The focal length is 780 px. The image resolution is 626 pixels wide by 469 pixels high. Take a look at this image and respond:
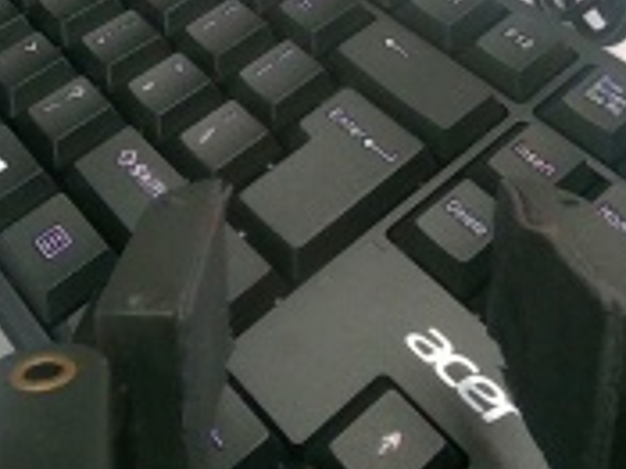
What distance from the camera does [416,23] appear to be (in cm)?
16.8

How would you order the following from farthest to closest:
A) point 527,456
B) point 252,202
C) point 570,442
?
point 252,202
point 527,456
point 570,442

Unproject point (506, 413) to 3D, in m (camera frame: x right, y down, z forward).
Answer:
(0.030, 0.028, 0.124)

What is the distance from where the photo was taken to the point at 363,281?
0.450 ft

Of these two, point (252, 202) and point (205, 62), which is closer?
point (252, 202)

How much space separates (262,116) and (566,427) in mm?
94

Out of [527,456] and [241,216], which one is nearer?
[527,456]

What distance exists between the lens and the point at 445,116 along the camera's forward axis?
5.92 inches

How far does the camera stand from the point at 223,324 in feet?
0.31

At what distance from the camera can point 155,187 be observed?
14.6 centimetres

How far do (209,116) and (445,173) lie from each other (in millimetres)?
48

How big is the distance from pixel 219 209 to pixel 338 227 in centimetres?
4.5

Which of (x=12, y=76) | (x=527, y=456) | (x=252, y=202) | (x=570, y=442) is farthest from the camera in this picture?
(x=12, y=76)

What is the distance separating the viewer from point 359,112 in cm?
15.2

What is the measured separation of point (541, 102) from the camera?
0.508ft

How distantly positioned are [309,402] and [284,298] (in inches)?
0.79

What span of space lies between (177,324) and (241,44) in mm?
102

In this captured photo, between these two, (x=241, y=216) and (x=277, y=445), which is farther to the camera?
(x=241, y=216)

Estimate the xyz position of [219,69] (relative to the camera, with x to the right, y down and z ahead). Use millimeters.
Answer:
(-20, -35, 161)

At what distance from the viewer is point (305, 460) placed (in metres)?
0.12

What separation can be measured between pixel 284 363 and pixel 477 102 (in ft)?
0.21

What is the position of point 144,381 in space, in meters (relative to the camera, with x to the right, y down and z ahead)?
(-0.016, 0.014, 0.076)

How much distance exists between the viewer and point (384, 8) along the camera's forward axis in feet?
0.57
